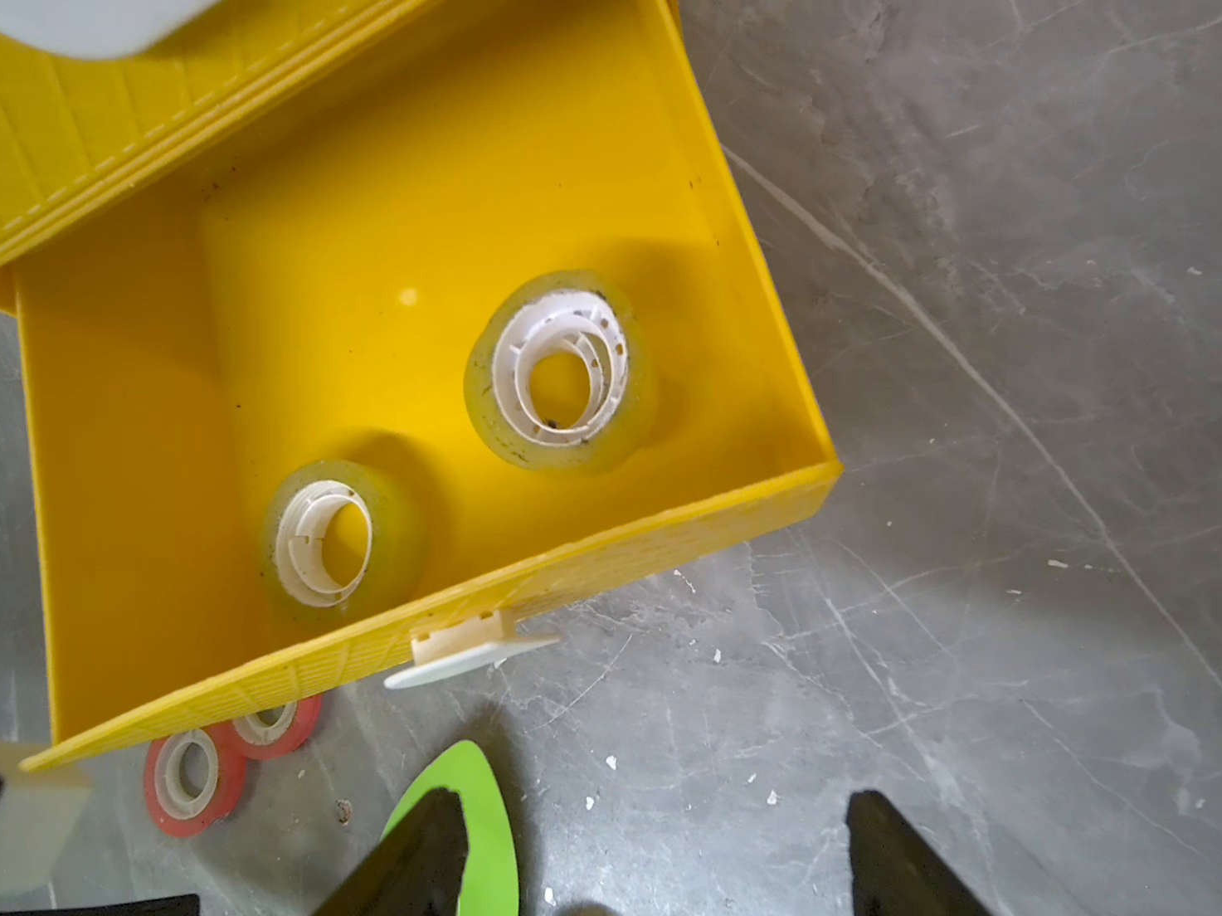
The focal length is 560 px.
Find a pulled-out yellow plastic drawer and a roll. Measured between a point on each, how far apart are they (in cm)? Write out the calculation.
Pulled-out yellow plastic drawer: pixel (253, 319), depth ~ 20.2 cm
Roll: pixel (562, 313), depth ~ 15.2 cm
Offset in the image plane ~ 11.9 cm
Depth offset = 20.2 - 15.2 = 5.0 cm
Total distance = sqrt(offset in the image plane**2 + depth offset**2) = sqrt(11.9**2 + 5.0**2) = 12.9 cm
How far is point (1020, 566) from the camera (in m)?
0.204
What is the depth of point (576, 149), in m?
0.181
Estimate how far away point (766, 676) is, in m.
0.219
